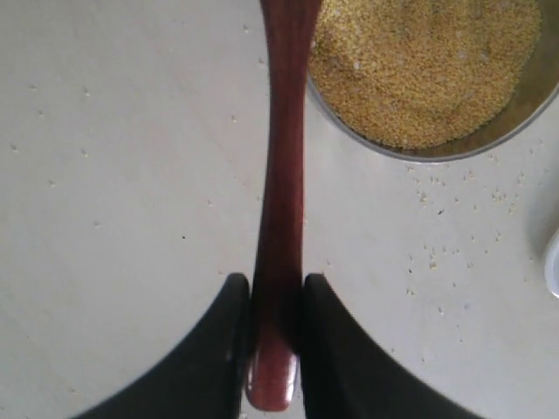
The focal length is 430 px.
i'm wondering: would 7 inches forward leave the fingertips short of the yellow millet near (414,73)? Return a boolean.
False
In the picture, does the yellow millet near (414,73) sit to the left or to the right of the jaws of the gripper?
right
For the dark reddish-brown wooden spoon near (290,19), the stationary target, which direction must the yellow millet near (414,73) be moved horizontally in the image?
left
Along the camera's depth axis, is the dark reddish-brown wooden spoon near (290,19) closer or farther than the yellow millet near (414,73)?
closer
gripper needs to close in on the dark reddish-brown wooden spoon near (290,19) — up or down in the frame?
up
